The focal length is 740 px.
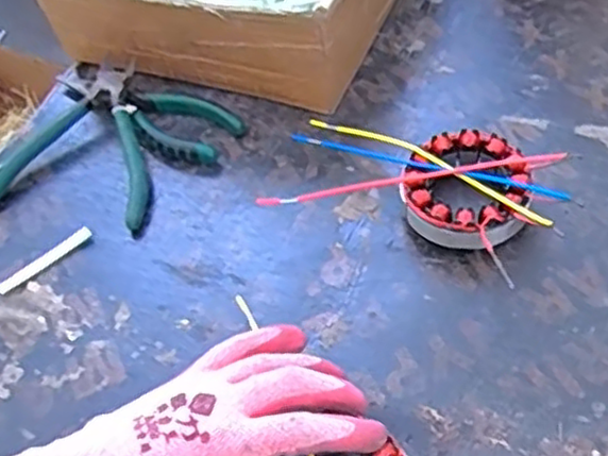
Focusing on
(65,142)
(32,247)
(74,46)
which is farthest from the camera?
(74,46)

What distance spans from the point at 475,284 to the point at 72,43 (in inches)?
15.33

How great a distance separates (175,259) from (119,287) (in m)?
0.04

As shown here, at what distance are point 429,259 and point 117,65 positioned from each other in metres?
0.29

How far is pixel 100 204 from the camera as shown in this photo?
0.54 meters

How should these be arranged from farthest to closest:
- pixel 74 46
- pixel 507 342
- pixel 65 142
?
pixel 74 46 → pixel 65 142 → pixel 507 342

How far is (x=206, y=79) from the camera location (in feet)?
1.97

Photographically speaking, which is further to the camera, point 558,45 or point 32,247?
point 558,45

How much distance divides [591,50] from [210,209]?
33.1 centimetres

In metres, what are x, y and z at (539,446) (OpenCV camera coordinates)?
(0.130, 0.121, 0.388)

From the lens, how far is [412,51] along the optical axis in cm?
61.5

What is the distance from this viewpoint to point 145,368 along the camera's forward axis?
460 mm

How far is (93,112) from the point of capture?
0.59 m

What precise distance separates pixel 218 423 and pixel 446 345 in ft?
0.51

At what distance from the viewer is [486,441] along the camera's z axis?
1.301ft

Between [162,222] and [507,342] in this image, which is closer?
[507,342]

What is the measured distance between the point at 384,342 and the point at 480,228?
0.09m

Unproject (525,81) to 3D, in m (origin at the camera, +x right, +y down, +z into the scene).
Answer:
(0.176, -0.116, 0.576)

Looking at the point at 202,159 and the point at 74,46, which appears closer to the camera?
the point at 202,159

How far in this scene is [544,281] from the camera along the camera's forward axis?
0.46m

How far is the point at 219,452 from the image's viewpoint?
0.34m

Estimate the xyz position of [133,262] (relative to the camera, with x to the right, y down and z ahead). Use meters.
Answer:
(-0.111, 0.024, 0.514)

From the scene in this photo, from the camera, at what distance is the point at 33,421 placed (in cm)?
44.7
